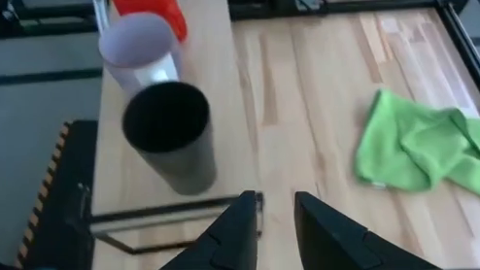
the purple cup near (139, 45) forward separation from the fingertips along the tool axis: 31.2 cm
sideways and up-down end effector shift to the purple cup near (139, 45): 15.1 cm to the left, 4.2 cm up
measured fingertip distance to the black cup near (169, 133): 24.3 cm
